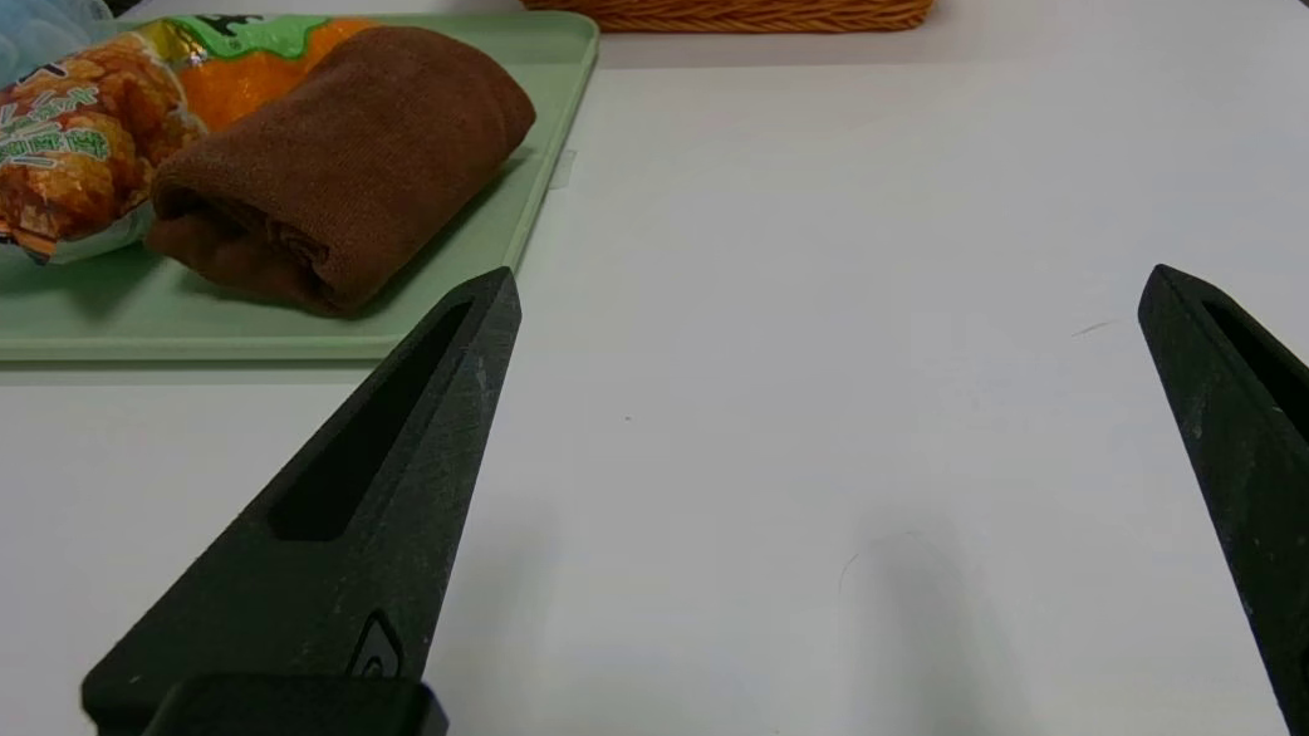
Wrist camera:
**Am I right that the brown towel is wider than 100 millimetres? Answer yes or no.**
No.

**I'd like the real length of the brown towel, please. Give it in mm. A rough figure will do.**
124 millimetres, roughly.

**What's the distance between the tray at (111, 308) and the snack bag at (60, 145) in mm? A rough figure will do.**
approx 60 millimetres

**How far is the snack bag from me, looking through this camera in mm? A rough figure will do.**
About 260 millimetres from the camera.

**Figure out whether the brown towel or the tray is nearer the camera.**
It's the brown towel.

